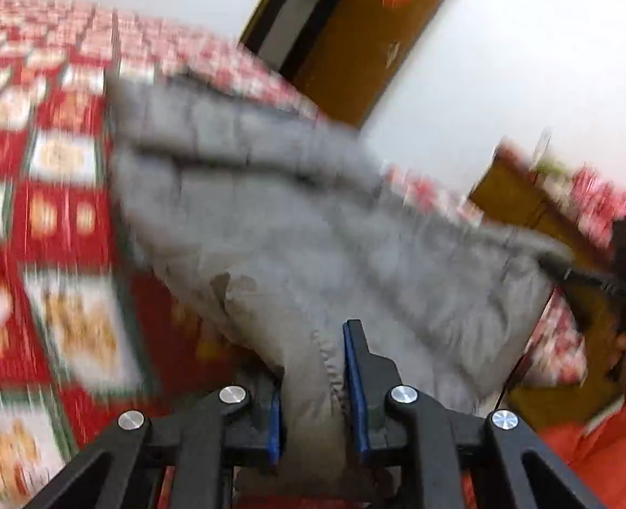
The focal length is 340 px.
I'm checking: point column 405, row 51 further than 20 ft from the camera? Answer: no
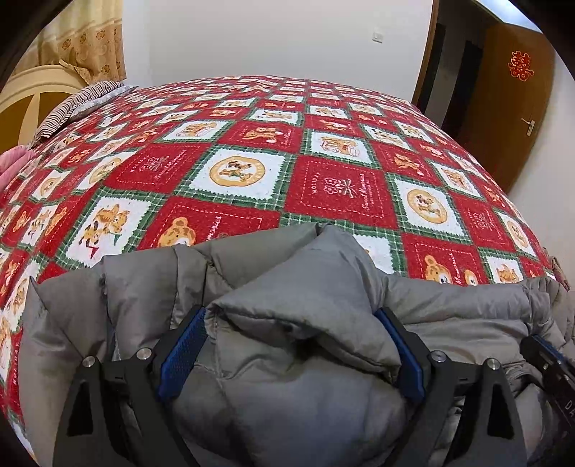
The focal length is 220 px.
I'm checking: point column 206, row 239 further than 0.7 ft from the camera? Answer: no
